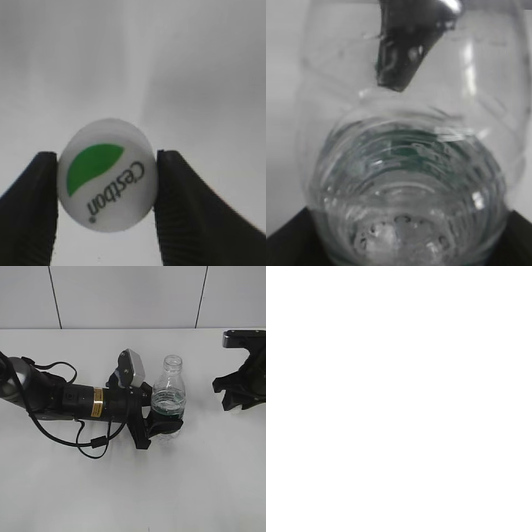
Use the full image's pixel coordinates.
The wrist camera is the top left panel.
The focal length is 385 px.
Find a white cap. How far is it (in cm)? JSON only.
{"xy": [106, 174], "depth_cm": 10.7}
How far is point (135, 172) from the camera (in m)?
0.106
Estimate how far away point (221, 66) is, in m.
0.148
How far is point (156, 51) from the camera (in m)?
0.150
